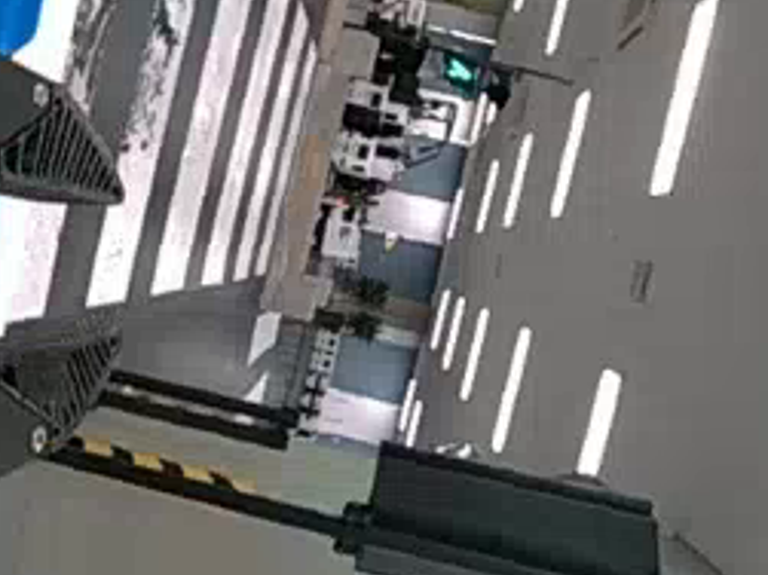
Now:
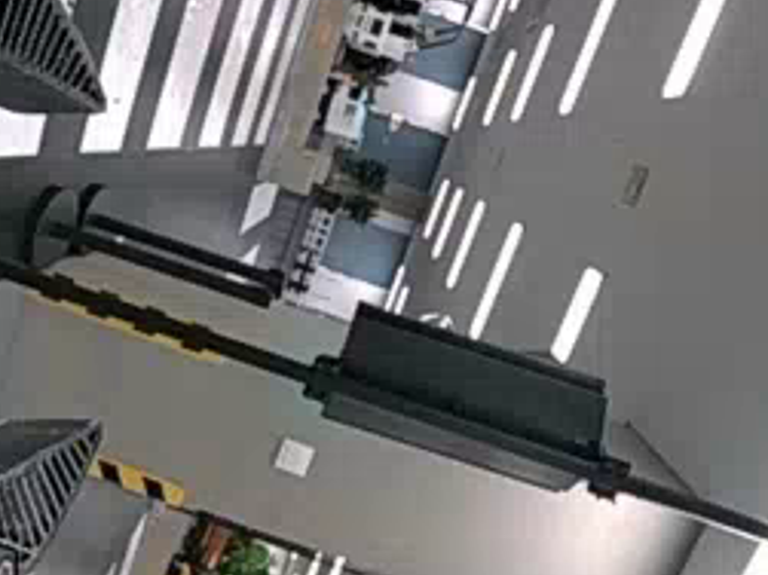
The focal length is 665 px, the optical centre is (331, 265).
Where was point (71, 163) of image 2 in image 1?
[79, 319]
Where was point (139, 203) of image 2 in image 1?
[146, 349]
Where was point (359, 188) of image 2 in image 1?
[360, 305]
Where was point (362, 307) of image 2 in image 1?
[386, 446]
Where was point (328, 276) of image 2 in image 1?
[339, 397]
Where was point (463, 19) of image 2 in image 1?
[445, 136]
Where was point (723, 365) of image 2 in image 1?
[767, 464]
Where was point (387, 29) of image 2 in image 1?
[373, 152]
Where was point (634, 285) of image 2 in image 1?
[657, 385]
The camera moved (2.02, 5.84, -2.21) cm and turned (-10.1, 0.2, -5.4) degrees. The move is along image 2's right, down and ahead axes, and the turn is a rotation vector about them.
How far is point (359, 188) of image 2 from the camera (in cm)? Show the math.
Same point in image 1: (360, 305)
Lens distortion: small
Corrected for the turn = (360, 305) rotated by (10.1, -0.2, 5.4) degrees = (359, 190)
Disparity in y = 190 − 188 = 2 px, too small to triangulate
Estimated depth ≈ 1114.9 cm
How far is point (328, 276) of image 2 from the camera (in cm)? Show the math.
Same point in image 1: (339, 397)
Lens distortion: small
Corrected for the turn = (339, 397) rotated by (10.1, -0.2, 5.4) degrees = (330, 278)
Disparity in x = 330 − 328 = 2 px, too small to triangulate
Estimated depth ≈ 1207.3 cm
